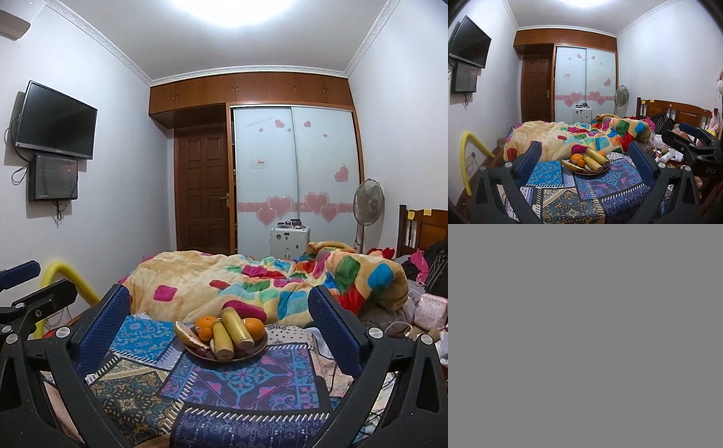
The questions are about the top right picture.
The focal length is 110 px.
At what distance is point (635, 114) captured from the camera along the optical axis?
1.921 meters

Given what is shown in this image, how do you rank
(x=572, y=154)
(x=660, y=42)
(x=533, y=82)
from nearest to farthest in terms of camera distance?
(x=572, y=154) < (x=660, y=42) < (x=533, y=82)

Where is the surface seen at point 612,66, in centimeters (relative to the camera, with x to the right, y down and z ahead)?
(65.4, -111.0, 239.1)

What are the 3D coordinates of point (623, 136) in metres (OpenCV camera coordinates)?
(0.329, 0.212, 0.891)

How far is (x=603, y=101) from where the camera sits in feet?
8.044

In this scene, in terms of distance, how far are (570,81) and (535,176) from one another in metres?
2.085

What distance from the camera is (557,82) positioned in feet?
7.105

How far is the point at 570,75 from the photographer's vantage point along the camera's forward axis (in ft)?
7.250

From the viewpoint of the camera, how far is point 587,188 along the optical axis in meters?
0.314

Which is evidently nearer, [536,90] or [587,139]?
[587,139]

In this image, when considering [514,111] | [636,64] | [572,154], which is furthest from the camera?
[514,111]

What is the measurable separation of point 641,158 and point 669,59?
166.3cm

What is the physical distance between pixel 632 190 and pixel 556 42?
2.586 m

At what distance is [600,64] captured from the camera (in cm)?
231.1

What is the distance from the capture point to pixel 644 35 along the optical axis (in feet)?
4.511

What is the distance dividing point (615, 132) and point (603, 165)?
1.840 feet

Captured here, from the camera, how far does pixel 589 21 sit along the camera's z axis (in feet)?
5.549

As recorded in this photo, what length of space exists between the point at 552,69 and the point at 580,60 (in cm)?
65.3

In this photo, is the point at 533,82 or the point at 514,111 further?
the point at 533,82

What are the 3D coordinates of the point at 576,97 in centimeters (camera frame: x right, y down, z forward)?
(-18.8, -31.9, 230.3)

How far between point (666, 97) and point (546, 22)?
8.850 ft

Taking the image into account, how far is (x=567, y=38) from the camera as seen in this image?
78.29 inches

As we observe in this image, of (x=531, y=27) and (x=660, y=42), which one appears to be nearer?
(x=660, y=42)
